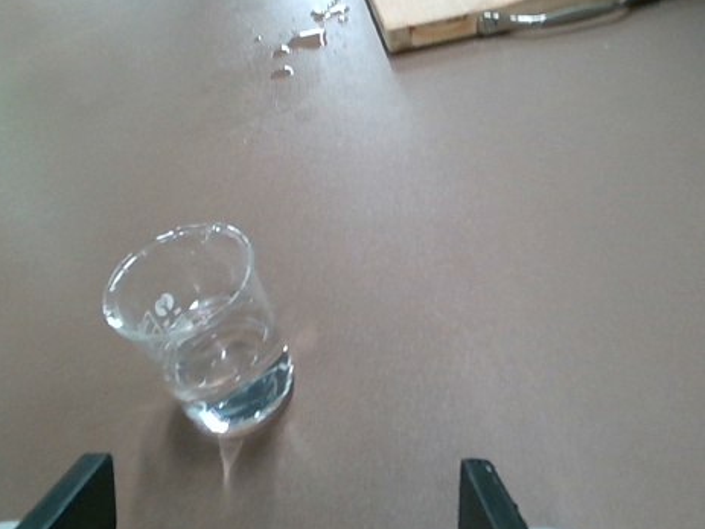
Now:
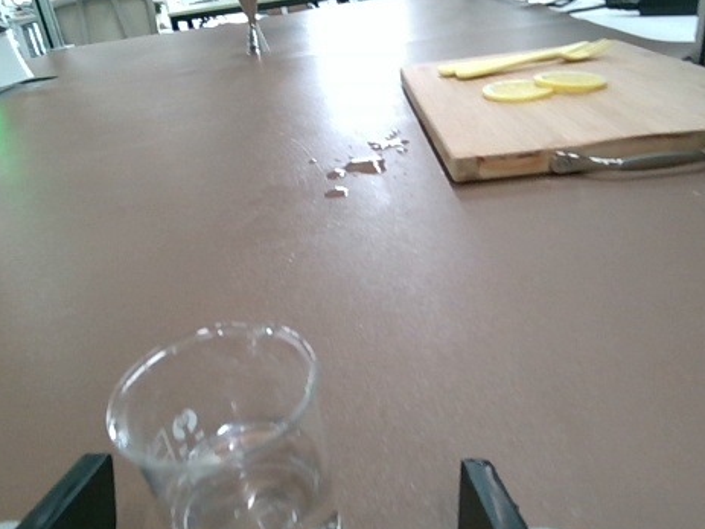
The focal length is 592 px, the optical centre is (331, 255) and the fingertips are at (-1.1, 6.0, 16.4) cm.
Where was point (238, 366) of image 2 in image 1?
[196, 257]
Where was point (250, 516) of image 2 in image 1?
[224, 363]
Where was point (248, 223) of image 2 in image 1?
[202, 113]
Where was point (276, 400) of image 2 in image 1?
[228, 279]
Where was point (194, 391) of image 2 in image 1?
[166, 280]
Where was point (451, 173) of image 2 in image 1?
[386, 43]
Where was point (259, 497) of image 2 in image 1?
[229, 349]
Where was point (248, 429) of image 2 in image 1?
[212, 302]
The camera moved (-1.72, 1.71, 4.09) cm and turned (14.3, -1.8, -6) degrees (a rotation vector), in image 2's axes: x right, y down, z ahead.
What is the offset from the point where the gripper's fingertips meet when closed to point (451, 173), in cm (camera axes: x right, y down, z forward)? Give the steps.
Same point in image 1: (386, 43)
Lens distortion: small
With the camera's turn undone = (386, 43) rotated by (-14.3, 1.8, 6) degrees = (415, 206)
Shift in x = 415 - 451 = -36 px
Pixels from centre = 415 - 331 = 84 px
Depth = (focal length * move right - pixels from centre * move ahead) / shift = (592 * (-1.72) - 84 * 4.09) / (-36) = (-1018.24 - 343.56) / (-36) = -1361.8 / (-36) = 37.8 cm
Right of the camera = (x - centre x) * depth / focal length = (451 - 331) * 37.8 / 592 = 7.7 cm
Down from the camera = (y - centre y) * depth / focal length = (173 - 255) * 37.8 / 592 = -5.2 cm
From the fingertips = (right, down, depth) - fingertips = (7.7, -5.2, 37.8) - (-1.1, 6.0, 16.4) = (8.8, -11.2, 21.4) cm
Between the fingers? no
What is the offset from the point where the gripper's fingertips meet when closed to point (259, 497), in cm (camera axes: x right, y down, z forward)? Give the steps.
Same point in image 1: (229, 349)
Lens distortion: small
With the camera's turn undone = (229, 349) rotated by (-14.3, 1.8, 6) degrees = (223, 498)
Shift in x = 223 - 259 = -36 px
Pixels from centre = 223 - 331 = -108 px
Depth = (focal length * move right - pixels from centre * move ahead) / shift = (592 * (-1.72) - (-108) * 4.09) / (-36) = (-1018.24 - (-441.72)) / (-36) = -576.52 / (-36) = 16.0 cm
Right of the camera = (x - centre x) * depth / focal length = (259 - 331) * 16.0 / 592 = -1.9 cm
Down from the camera = (y - centre y) * depth / focal length = (497 - 255) * 16.0 / 592 = 6.5 cm
From the fingertips = (right, down, depth) - fingertips = (-1.9, 6.5, 16.0) - (-1.1, 6.0, 16.4) = (-0.8, 0.5, -0.4) cm
Between the fingers? yes
